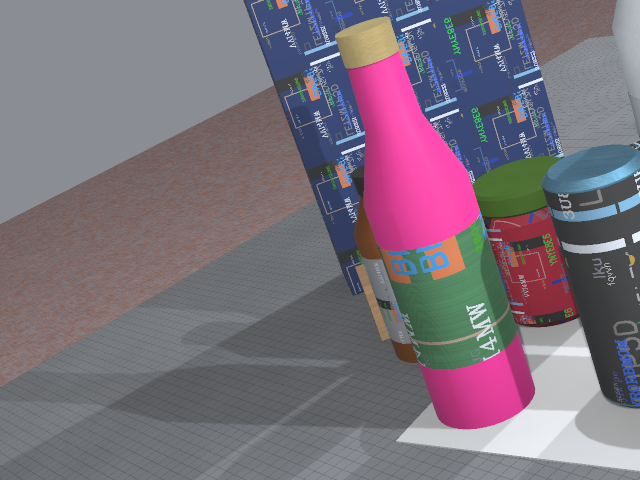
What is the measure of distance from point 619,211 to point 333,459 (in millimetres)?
226

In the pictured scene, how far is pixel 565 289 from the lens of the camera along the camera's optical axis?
2.238 feet

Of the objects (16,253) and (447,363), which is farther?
(16,253)

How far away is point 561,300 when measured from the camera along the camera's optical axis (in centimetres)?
68.4

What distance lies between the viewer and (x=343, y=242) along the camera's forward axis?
0.84 meters

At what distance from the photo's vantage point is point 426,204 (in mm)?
570

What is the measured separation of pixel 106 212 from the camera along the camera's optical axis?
4.57m

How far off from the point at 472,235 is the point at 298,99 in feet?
0.85

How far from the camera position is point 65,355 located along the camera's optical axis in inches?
37.46

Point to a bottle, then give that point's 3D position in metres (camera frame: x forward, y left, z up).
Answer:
(433,243), at (0.577, -0.060, -0.002)

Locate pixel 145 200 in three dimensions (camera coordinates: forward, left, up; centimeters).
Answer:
(453.4, 72.6, 16.4)

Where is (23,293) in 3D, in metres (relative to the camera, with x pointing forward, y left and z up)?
(3.894, 1.059, -0.191)

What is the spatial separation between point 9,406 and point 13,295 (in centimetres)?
314.4

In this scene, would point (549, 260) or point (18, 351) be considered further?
point (18, 351)

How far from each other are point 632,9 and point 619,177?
0.09 metres

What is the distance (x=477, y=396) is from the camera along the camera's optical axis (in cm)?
60.8

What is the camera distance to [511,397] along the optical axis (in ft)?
2.01

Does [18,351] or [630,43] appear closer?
[630,43]
